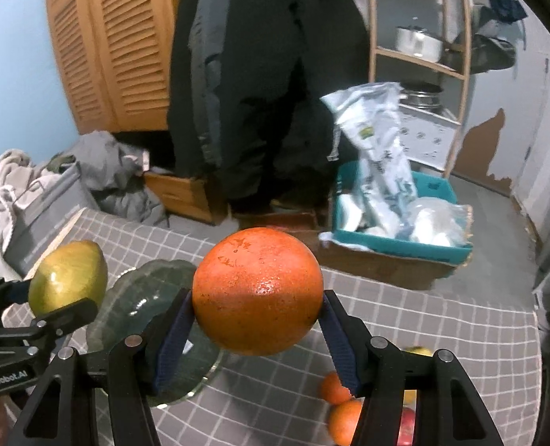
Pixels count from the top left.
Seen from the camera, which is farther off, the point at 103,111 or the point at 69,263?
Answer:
point at 103,111
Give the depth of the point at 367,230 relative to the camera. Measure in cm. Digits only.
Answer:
54.6
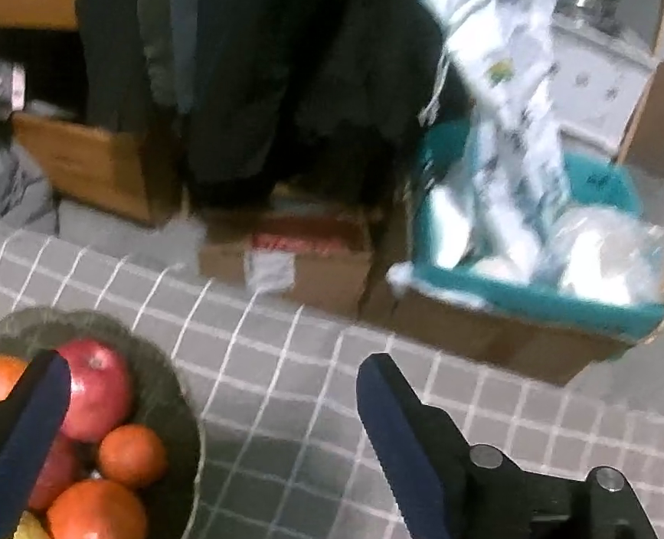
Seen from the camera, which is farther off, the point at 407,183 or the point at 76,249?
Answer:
point at 407,183
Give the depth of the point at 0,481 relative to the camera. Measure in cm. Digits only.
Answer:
6.2
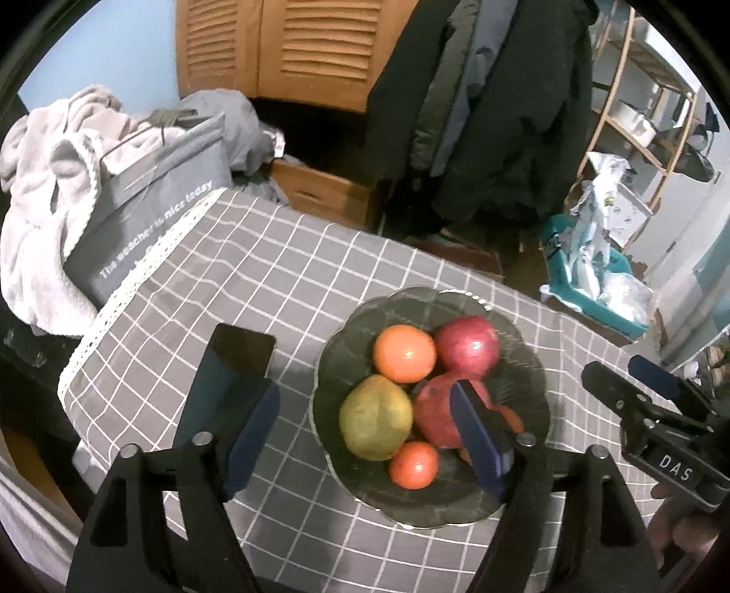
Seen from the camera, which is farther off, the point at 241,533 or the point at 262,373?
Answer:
point at 262,373
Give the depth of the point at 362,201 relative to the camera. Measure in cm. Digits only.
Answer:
73.6
